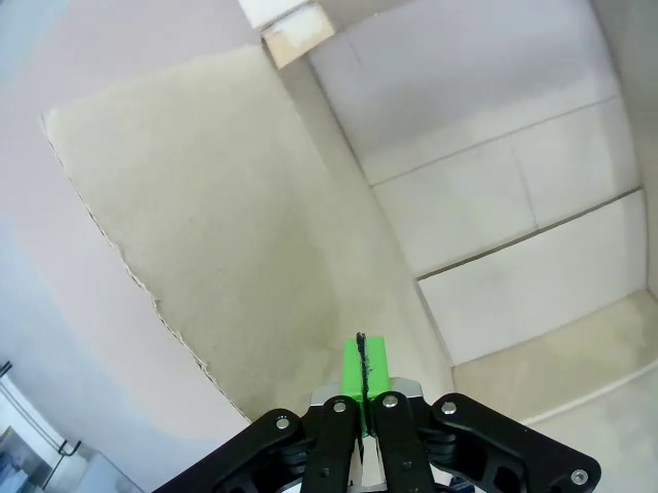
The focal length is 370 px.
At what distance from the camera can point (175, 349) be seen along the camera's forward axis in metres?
0.44

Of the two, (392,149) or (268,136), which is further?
(392,149)

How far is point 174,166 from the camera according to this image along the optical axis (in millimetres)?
120

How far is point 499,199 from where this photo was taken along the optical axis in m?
0.29

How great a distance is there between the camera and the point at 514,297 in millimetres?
330

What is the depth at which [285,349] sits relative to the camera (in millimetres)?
145

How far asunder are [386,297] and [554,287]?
20.6cm

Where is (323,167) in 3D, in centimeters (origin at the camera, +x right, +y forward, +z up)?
(-0.2, 20.1, 4.5)

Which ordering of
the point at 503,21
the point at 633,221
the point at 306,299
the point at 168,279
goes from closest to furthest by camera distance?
the point at 168,279 → the point at 306,299 → the point at 503,21 → the point at 633,221

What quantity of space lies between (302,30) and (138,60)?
20.6cm

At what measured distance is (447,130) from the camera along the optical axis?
27.5 centimetres

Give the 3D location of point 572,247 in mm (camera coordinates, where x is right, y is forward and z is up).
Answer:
(230, 297, 3)

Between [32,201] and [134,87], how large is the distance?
16.11 inches

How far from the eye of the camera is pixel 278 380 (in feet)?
0.45

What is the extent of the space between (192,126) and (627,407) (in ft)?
1.25

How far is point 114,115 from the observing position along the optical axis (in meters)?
0.10

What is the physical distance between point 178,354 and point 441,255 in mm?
341

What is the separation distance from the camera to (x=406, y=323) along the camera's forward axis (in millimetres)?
256

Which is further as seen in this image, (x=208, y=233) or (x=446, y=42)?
(x=446, y=42)

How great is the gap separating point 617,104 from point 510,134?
0.371 ft

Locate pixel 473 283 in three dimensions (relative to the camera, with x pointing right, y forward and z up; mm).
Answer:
(137, 329, -31)

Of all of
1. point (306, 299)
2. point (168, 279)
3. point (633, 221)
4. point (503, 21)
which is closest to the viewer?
point (168, 279)

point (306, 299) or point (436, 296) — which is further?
point (436, 296)
